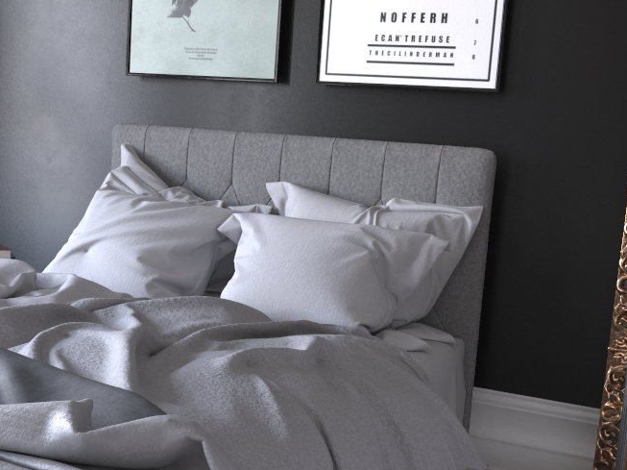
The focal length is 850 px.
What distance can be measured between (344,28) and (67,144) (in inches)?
61.6

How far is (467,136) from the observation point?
11.3 ft

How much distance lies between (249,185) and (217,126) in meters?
0.41

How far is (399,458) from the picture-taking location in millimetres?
2274

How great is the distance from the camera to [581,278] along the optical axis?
3265 mm

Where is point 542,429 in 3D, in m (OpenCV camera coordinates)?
(0.92, 0.78, 3.34)

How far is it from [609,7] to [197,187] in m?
1.84

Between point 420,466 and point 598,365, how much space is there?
1.29 metres

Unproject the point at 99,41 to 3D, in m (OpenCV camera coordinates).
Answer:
(-1.02, -0.92, 4.16)

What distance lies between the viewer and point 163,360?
2241 mm

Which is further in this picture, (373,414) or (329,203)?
(329,203)

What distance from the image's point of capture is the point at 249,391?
199cm

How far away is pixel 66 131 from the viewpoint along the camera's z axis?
4.28 meters

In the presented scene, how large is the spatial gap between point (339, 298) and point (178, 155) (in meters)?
1.31

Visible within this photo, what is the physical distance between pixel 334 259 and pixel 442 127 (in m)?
0.87

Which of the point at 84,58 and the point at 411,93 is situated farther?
the point at 84,58

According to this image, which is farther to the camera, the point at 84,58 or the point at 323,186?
the point at 84,58

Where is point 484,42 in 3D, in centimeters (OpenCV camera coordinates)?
(67, -75, 333)

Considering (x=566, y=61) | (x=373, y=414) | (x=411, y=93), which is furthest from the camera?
(x=411, y=93)

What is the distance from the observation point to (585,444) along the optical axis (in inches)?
129

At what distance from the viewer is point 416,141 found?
11.5ft

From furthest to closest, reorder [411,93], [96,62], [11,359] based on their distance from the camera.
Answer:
[96,62] > [411,93] > [11,359]

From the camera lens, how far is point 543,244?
10.9ft
